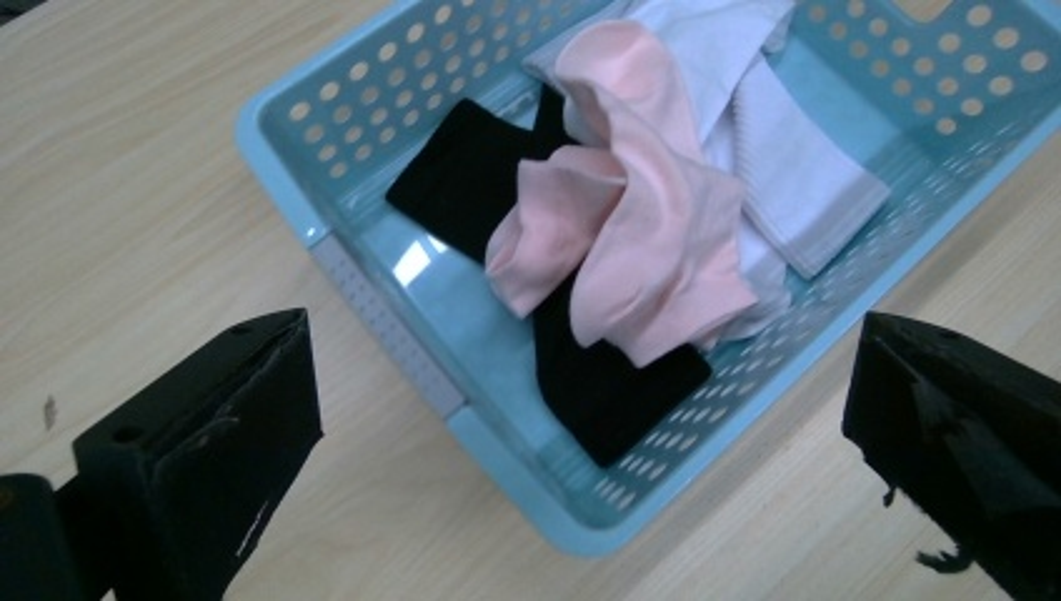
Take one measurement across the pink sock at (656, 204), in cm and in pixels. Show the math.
Physical size ≈ 15.5 cm
Edges: (646, 31), (665, 349)
Size in the image = √((665 − 646)² + (349 − 31)²) = 319 px
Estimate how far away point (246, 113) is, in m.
0.207
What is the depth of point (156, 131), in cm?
29.7
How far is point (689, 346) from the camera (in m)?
0.259
